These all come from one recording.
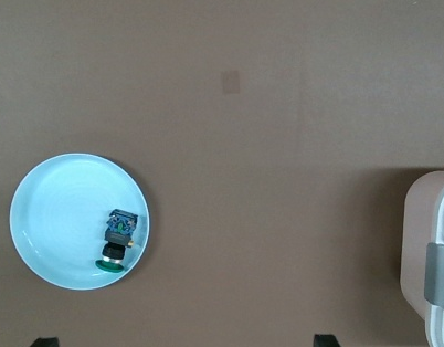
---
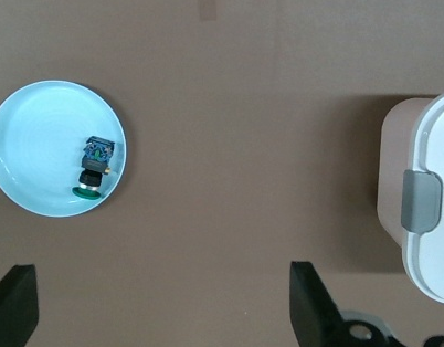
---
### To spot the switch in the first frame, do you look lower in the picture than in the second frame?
yes

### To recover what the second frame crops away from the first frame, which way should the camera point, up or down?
up

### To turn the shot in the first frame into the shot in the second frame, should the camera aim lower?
yes

